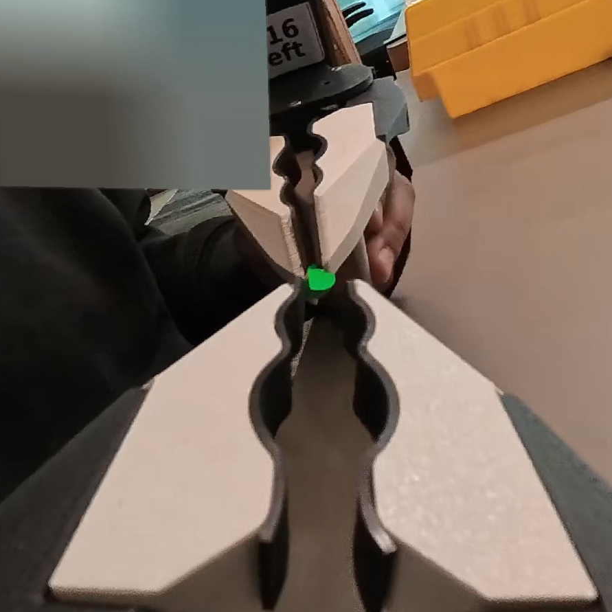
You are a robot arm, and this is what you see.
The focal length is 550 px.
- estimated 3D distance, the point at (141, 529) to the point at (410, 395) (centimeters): 4.7
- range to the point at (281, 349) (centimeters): 10.4
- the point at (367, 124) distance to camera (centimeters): 21.2
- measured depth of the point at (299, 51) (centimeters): 27.3
